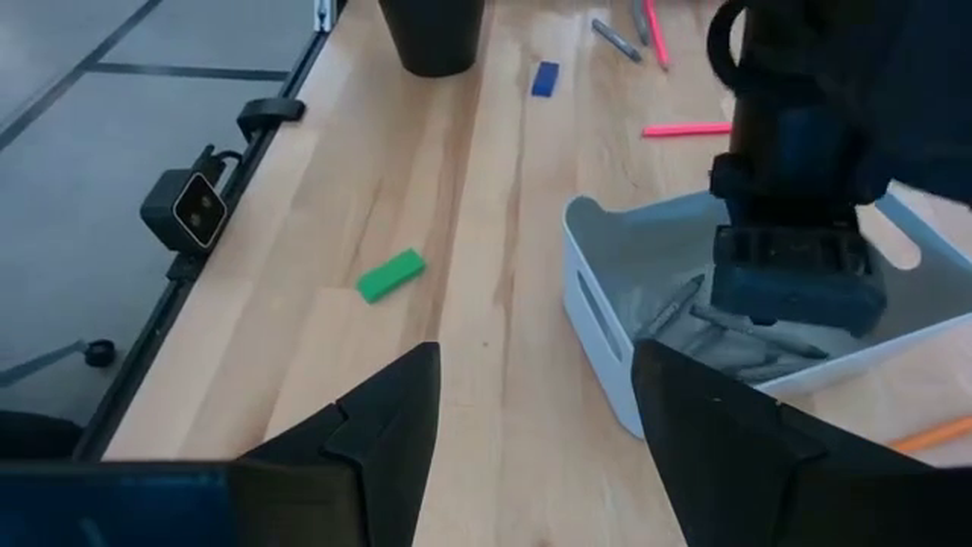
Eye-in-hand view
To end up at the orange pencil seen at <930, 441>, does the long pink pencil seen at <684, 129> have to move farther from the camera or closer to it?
Closer.
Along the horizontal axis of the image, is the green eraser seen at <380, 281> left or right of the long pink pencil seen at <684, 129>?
Left.
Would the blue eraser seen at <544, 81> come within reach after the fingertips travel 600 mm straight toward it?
Yes.
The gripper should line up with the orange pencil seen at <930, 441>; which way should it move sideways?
Right.
